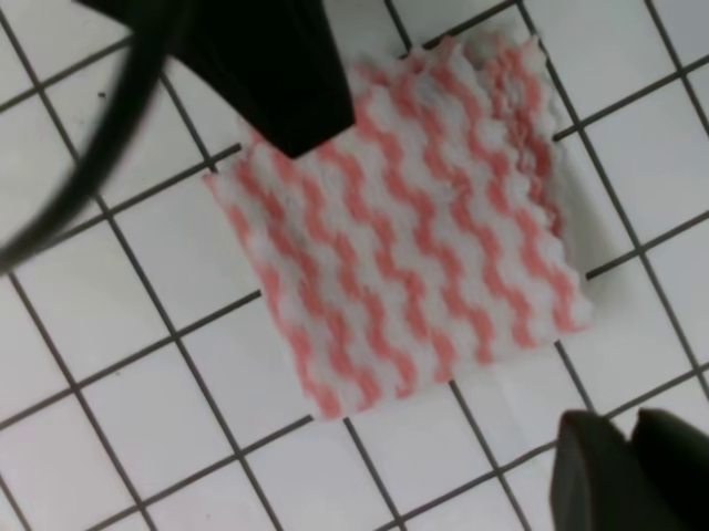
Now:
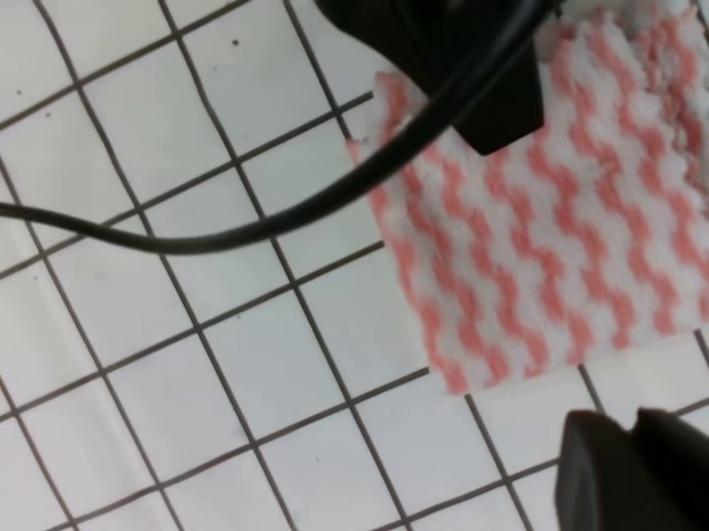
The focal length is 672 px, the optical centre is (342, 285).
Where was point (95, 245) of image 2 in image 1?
out of view
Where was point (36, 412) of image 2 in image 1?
out of view
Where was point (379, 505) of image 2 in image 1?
out of view
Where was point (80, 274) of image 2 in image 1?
out of view
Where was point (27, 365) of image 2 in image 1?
out of view
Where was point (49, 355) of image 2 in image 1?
out of view
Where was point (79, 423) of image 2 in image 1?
out of view
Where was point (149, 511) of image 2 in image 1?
out of view
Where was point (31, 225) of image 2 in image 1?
out of view
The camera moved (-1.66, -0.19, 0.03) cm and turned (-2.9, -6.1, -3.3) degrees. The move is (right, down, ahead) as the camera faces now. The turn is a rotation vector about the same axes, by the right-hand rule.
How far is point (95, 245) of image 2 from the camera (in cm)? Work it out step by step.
Same point in image 1: out of view, so can't triangulate
Depth by eye ≈ 25.2 cm
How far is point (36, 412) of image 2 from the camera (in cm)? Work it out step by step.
Same point in image 1: out of view, so can't triangulate
Depth by eye ≈ 26.2 cm
